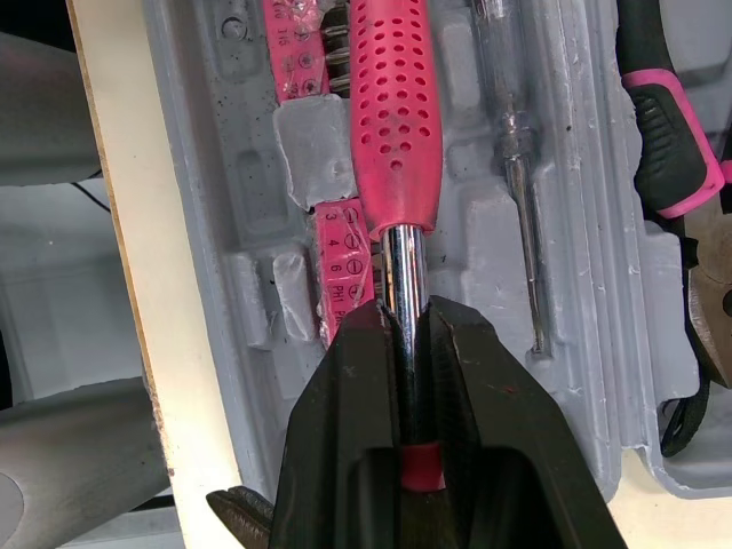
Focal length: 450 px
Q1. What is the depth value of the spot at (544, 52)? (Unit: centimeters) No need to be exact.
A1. 13 cm

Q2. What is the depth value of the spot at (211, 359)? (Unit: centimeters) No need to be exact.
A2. 17 cm

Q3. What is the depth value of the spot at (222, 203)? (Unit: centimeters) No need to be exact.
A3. 14 cm

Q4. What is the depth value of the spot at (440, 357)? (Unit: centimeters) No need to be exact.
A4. 8 cm

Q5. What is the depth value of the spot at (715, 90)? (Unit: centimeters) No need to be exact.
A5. 13 cm

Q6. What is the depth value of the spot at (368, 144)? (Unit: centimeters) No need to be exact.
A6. 10 cm

